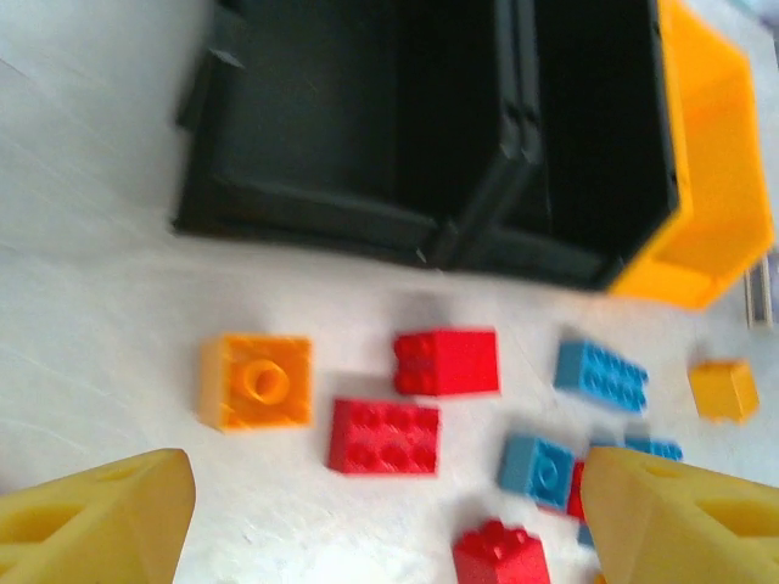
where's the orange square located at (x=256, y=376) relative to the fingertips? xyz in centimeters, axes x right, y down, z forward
[-4.4, -0.7, 7.1]
